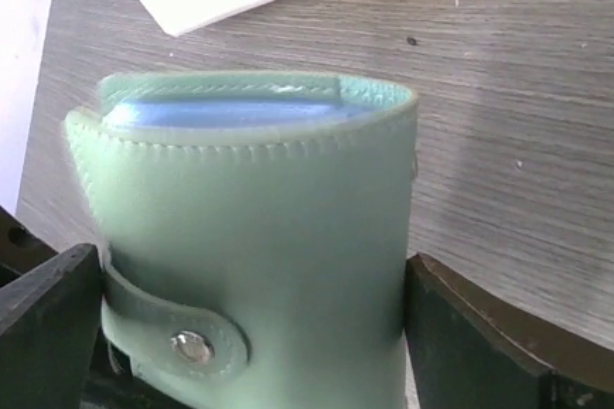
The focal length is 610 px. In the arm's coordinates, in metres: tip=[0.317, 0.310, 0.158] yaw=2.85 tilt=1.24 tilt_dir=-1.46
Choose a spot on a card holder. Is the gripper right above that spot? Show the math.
Card holder: at (269, 220)
Where the gripper would land: (249, 262)
Error right in the picture ≈ 0.027 m
Error up in the picture ≈ 0.007 m
Picture right, in the arm's axes = (cos(yaw), sin(yaw)) = (cos(2.85), sin(2.85)) = (-0.958, 0.287)
Picture up, in the arm's axes = (-sin(yaw), cos(yaw)) = (-0.287, -0.958)
Move = error right · picture right + error up · picture up = 0.027 · (-0.958, 0.287) + 0.007 · (-0.287, -0.958) = (-0.028, 0.001) m
New position = tip + move = (0.317, 0.310) + (-0.028, 0.001) = (0.289, 0.311) m
Distance to move = √((-0.028)² + 0.001²) = 0.028 m
Lined up (within 0.02 m)? 0.028 ≥ 0.02, so no
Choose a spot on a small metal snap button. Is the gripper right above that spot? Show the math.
Small metal snap button: at (193, 346)
Where the gripper would land: (249, 262)
Error right in the picture ≈ -0.002 m
Error up in the picture ≈ -0.019 m
Picture right, in the arm's axes = (cos(yaw), sin(yaw)) = (cos(2.85), sin(2.85)) = (-0.958, 0.287)
Picture up, in the arm's axes = (-sin(yaw), cos(yaw)) = (-0.287, -0.958)
Move = error right · picture right + error up · picture up = -0.002 · (-0.958, 0.287) + (-0.019) · (-0.287, -0.958) = (0.007, 0.018) m
New position = tip + move = (0.317, 0.310) + (0.007, 0.018) = (0.324, 0.328) m
Distance to move = √(0.007² + 0.018²) = 0.019 m
Lined up (within 0.02 m)? 0.019 < 0.02, so yes
